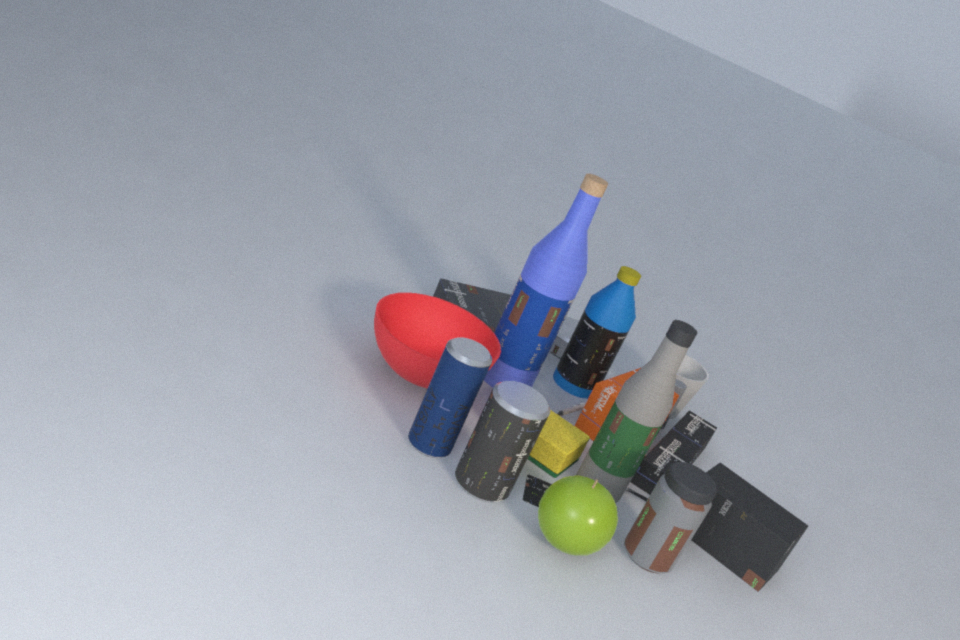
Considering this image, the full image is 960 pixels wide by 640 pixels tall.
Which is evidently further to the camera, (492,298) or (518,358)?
(492,298)

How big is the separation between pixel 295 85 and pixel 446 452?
4.023 ft

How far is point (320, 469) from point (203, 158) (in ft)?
2.469

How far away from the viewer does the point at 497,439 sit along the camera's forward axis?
3.362 ft

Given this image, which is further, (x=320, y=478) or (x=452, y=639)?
(x=320, y=478)

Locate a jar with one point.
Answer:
[670,517]

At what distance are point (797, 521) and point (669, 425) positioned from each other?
28.2 centimetres

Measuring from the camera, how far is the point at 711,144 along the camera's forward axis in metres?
3.193

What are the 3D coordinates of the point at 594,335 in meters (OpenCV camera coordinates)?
(0.153, 0.021, 1.310)

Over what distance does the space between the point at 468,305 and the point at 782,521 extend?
515 millimetres

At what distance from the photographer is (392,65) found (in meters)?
2.527

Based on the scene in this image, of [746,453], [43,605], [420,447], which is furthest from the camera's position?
[746,453]

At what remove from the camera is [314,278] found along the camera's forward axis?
4.461 ft

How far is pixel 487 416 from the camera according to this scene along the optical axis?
3.381 feet

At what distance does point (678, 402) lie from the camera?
52.84 inches

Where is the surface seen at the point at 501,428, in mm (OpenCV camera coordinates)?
(22, 113, 1019)

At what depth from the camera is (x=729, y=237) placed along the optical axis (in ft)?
7.625

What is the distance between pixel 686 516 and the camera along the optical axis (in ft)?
3.359
